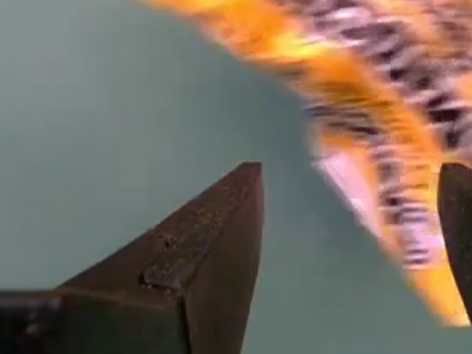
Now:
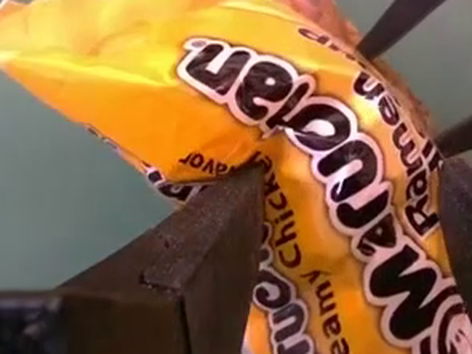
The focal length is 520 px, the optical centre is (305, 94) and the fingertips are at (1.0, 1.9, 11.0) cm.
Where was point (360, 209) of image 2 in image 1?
[403, 68]
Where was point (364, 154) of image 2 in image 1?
[390, 27]
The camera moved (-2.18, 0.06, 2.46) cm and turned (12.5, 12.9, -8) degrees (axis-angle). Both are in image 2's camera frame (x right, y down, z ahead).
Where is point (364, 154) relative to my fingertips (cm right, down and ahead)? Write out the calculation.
Same point in image 1: (390, 27)
Lens distortion: small
With the camera's turn undone = (390, 27) rotated by (-12.5, -12.9, 8) degrees = (272, 145)
Parallax in x = 272 − 364 = -92 px
Pixels from centre = 272 − 305 = -33 px
Depth = (focal length × move right − pixels from centre × move ahead) / parallax = (520 × (-2.18) − (-33) × 2.46) / (-92) = (-1133.6 − (-81.18)) / (-92) = -1052.42 / (-92) = 11.4 cm
Right of the camera = (x − centre x) × depth / focal length = (364 − 305) × 11.4 / 520 = 1.3 cm
Down from the camera = (y − centre y) × depth / focal length = (154 − 94) × 11.4 / 520 = 1.3 cm
From the fingertips = (right, down, depth) − fingertips = (1.3, 1.3, 11.4) − (1.0, 1.9, 11.0) = (0.3, -0.6, 0.4) cm
Between the fingers? maybe
